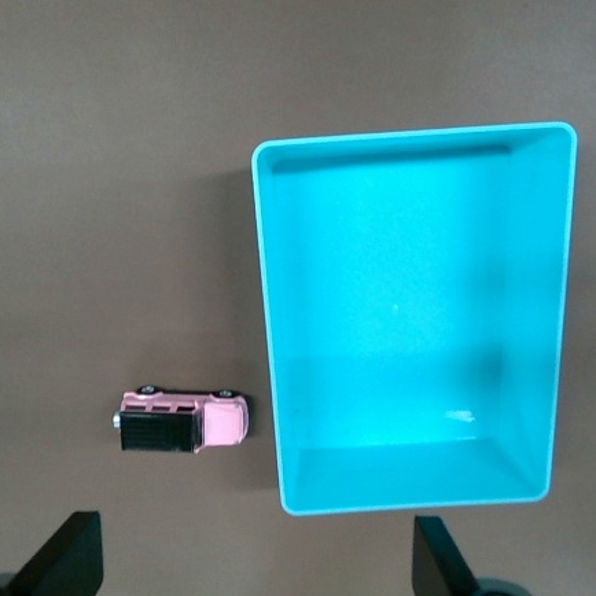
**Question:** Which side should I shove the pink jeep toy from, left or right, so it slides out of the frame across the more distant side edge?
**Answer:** left

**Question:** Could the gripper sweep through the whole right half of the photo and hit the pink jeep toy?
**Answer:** no

